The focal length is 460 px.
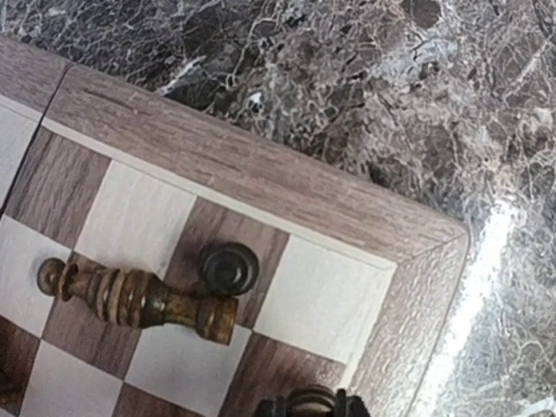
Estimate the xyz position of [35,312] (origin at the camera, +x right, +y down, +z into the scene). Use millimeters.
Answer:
(-76, 33, 128)

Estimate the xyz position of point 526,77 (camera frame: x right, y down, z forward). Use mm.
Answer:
(105, -54, 169)

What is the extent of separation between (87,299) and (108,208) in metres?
0.029

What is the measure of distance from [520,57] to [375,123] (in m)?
0.076

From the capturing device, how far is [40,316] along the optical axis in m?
0.128

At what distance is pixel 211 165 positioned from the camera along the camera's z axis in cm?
13.5

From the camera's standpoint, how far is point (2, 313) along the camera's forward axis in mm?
127

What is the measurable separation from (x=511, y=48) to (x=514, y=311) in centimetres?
11.0

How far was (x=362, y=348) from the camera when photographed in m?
0.131

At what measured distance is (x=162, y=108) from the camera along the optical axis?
13.6 cm

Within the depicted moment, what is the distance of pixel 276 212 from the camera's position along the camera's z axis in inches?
5.29

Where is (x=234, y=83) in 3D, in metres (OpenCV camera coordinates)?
(-0.016, -0.046, 0.164)

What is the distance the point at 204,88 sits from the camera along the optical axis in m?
0.163

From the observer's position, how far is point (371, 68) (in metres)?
0.167

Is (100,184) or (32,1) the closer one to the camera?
(100,184)

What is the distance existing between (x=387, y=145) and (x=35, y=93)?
126mm

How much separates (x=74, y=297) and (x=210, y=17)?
0.114 m

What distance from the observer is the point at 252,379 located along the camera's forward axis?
129 millimetres

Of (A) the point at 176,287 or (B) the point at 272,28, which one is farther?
(B) the point at 272,28

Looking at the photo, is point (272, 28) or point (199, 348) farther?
point (272, 28)
